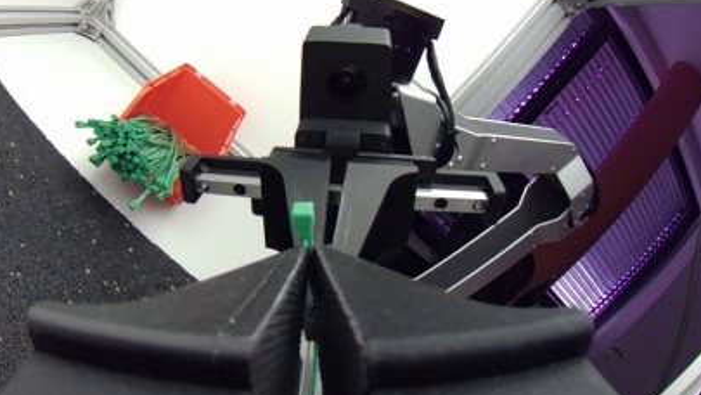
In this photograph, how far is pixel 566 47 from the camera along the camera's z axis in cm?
240.6

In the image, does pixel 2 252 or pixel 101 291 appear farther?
pixel 101 291

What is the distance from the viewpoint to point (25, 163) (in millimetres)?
326

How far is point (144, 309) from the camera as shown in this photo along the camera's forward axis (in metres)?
0.046

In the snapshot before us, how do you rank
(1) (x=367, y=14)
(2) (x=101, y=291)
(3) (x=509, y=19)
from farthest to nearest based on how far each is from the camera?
(3) (x=509, y=19)
(2) (x=101, y=291)
(1) (x=367, y=14)

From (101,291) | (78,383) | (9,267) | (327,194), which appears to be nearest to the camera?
(78,383)

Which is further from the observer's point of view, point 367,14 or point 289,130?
point 289,130

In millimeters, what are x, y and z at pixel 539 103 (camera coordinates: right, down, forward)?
(1335, -615, 2471)

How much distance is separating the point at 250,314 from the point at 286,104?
0.748 metres

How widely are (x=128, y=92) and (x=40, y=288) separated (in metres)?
0.493

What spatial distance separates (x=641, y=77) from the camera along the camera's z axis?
2.292m

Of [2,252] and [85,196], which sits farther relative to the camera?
[85,196]

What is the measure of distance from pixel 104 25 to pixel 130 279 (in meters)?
0.600

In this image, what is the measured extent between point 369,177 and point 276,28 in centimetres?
64.5

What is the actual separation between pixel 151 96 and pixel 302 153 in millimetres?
420

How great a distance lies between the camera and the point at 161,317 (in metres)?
0.044

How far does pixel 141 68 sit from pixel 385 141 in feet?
2.331

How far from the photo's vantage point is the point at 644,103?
2.443m

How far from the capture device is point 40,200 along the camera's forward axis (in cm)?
31.9

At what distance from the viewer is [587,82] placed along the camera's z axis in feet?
7.900

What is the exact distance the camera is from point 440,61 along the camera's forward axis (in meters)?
0.738

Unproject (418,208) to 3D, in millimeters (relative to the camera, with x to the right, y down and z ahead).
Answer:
(33, 6, 191)

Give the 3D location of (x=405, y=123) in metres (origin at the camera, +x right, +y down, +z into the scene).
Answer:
(0.039, -0.050, 0.265)
